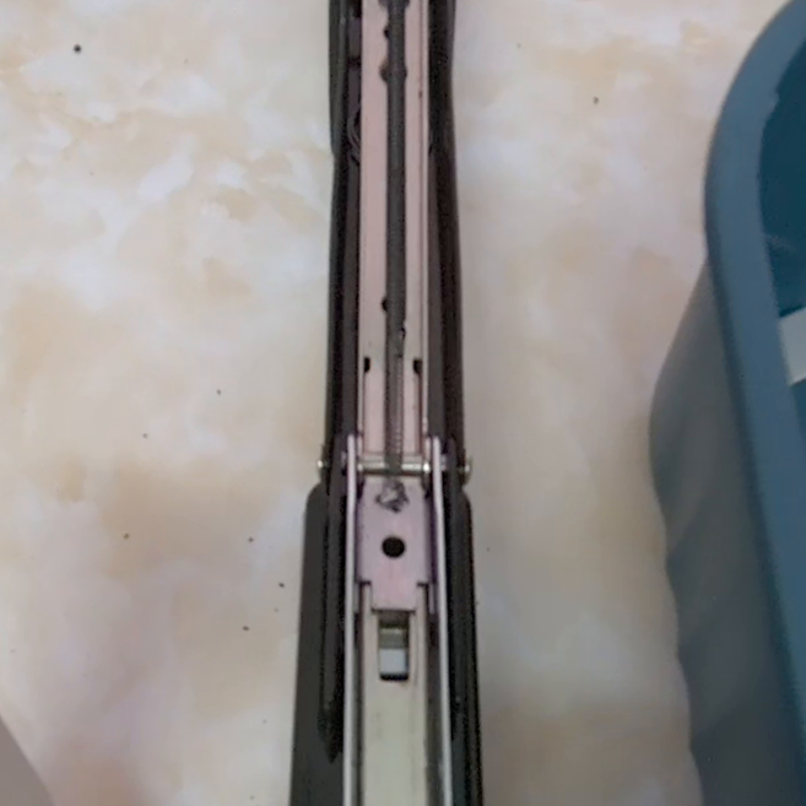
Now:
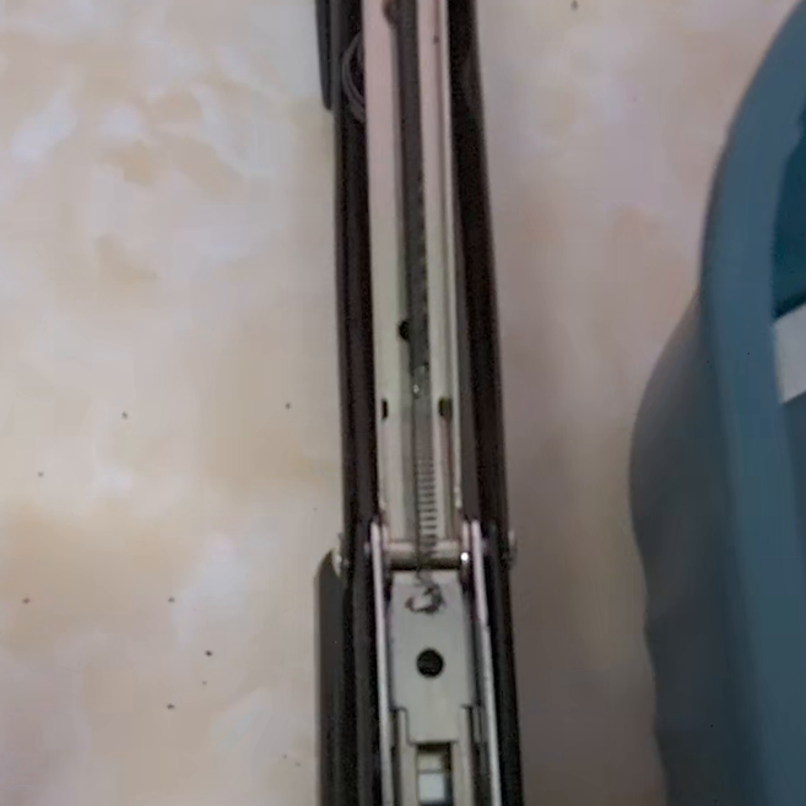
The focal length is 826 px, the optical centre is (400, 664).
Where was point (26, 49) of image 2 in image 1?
[155, 121]
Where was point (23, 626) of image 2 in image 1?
[122, 557]
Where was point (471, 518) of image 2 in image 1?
moved
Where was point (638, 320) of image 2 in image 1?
[654, 332]
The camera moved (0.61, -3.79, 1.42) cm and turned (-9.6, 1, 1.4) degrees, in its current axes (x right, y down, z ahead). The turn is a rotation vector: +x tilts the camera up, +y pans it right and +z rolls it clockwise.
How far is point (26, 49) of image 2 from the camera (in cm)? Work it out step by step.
In image 1: (155, 121)
Lens distortion: small, but non-square pixels can throw off triangulation
Depth ≈ 14.8 cm
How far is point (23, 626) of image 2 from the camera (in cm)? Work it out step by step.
In image 1: (122, 557)
Lens distortion: small
Without the rotation = (122, 557) rotated by (9.6, -1, -1.4) degrees = (91, 418)
Parallax in y = 418 - 626 = -208 px
Pixels from centre = 418 - 664 = -246 px
Depth = (focal length * move down - pixels from centre * move ahead) / parallax = (826 * (-3.79) - (-246) * 1.42) / (-208) = (-3130.54 - (-349.32)) / (-208) = -2781.22 / (-208) = 13.4 cm
